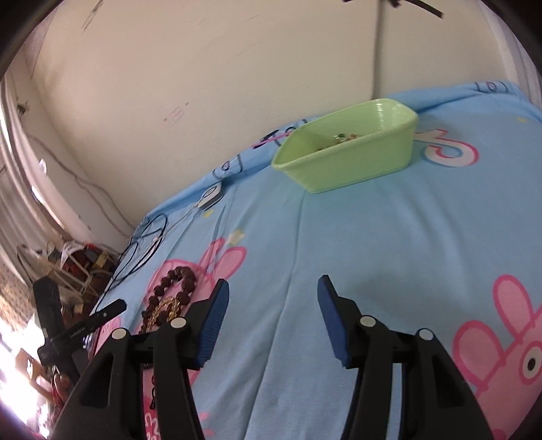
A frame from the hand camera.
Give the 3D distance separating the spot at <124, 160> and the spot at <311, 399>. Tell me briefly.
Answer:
Around 71.4 centimeters, point to point.
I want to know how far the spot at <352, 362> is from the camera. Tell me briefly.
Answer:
6.1 centimeters or so.
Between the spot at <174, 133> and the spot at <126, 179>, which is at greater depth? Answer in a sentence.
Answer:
The spot at <126, 179> is the farther one.
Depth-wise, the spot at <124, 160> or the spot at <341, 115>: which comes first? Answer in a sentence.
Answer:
The spot at <341, 115> is in front.
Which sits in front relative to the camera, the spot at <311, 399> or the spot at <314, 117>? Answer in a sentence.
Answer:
The closer one is the spot at <311, 399>.
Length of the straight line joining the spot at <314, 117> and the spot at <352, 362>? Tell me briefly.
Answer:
Straight line: 37.3 centimeters.
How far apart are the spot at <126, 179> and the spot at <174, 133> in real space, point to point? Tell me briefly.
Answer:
About 29.9 centimeters apart.
